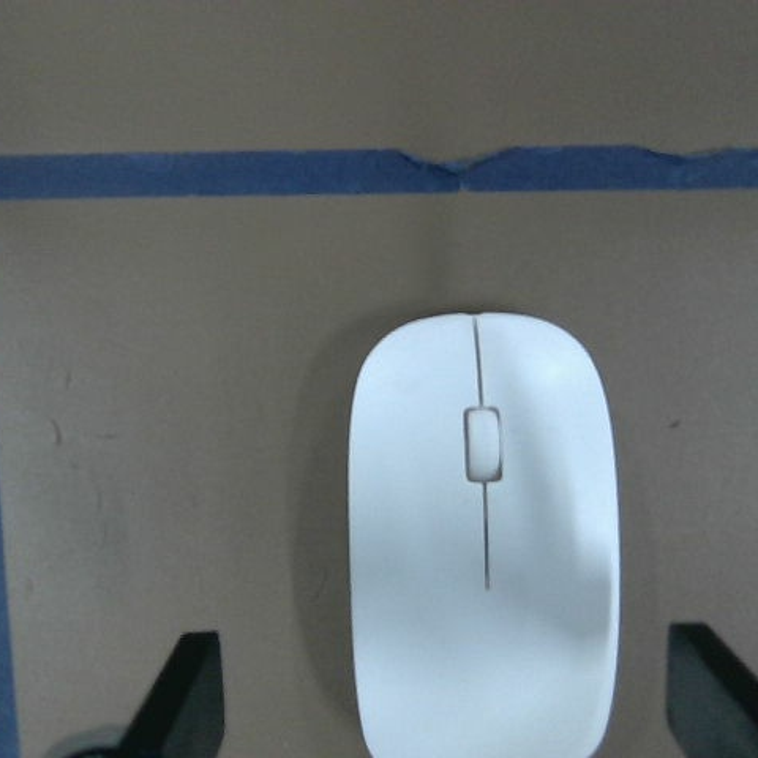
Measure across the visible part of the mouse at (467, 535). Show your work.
Real size ≈ 5.6 cm
Edges: (349, 535), (618, 535)
Size in the image = 618 − 349 = 269 px
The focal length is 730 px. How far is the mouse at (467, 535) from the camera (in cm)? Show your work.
Depth = focal length × real size ÷ size in the image = 730 × 5.6 ÷ 269 = 15.2 cm
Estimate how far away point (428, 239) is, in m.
0.168
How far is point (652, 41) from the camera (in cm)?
16.3
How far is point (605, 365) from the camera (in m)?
0.172
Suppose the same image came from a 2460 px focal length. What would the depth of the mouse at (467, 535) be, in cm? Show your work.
Depth = focal length × real size ÷ size in the image = 2460 × 5.6 ÷ 269 = 51.2 cm
